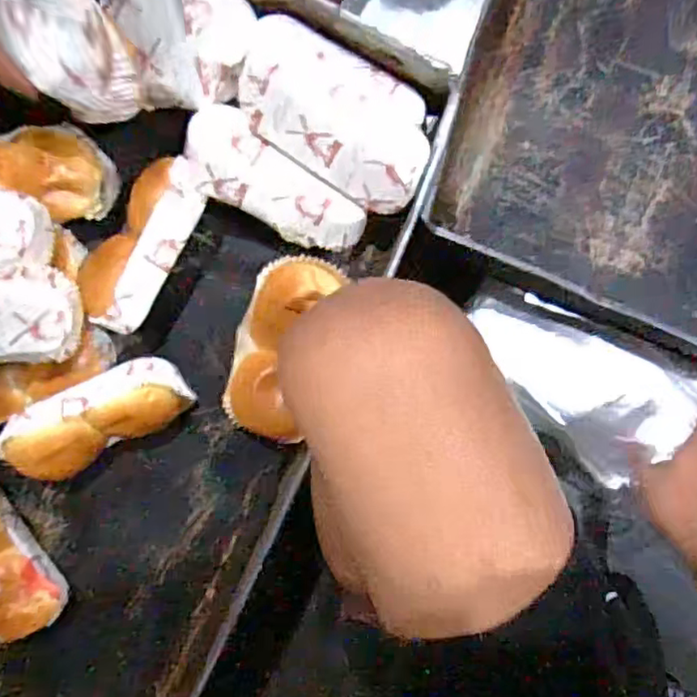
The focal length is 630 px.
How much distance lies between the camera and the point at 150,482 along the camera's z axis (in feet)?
1.842

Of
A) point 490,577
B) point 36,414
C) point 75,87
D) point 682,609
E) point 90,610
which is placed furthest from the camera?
point 90,610

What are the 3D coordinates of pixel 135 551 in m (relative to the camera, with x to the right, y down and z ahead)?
(-0.191, 0.186, 0.567)

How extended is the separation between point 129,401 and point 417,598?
302 mm

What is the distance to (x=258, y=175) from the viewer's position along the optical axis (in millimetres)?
495

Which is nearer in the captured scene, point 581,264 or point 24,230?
point 24,230

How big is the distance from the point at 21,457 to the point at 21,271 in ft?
0.470

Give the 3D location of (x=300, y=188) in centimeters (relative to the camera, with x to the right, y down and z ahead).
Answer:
(-3.3, -11.7, 49.8)

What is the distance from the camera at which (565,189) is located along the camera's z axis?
61.5 centimetres

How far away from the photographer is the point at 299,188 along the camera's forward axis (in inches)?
19.57

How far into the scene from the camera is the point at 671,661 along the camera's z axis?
40.0cm

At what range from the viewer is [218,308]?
0.564m

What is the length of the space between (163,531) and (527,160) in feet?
1.597

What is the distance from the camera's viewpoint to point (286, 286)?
1.633ft

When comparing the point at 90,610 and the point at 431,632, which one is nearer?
the point at 431,632

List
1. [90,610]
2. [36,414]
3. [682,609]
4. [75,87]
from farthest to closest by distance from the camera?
[90,610] → [36,414] → [75,87] → [682,609]

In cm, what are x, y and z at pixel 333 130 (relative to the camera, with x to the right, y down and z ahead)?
(-0.7, -14.7, 46.1)

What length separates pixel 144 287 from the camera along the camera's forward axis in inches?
20.40

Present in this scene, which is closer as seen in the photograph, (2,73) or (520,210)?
(2,73)

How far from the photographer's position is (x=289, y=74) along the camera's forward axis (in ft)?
1.487

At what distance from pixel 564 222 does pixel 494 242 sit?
7.2cm

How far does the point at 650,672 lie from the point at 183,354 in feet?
1.463
